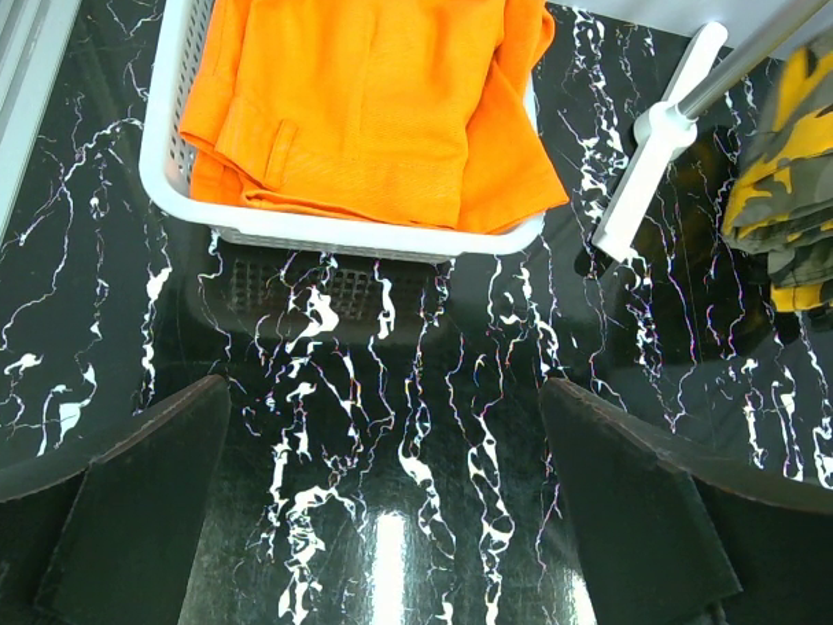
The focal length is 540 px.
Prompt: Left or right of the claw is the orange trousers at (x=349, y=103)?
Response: left

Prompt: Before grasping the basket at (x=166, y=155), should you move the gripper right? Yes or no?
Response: no

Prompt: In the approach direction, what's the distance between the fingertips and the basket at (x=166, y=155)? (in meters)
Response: 0.208m

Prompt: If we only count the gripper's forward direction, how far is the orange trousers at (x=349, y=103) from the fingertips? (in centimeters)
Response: 28.3cm

